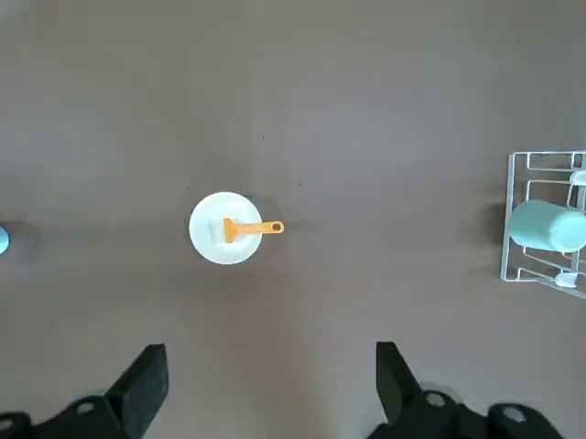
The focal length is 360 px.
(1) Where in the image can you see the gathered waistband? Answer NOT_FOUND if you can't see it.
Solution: NOT_FOUND
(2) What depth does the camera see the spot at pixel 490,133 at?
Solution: Around 0.610 m.
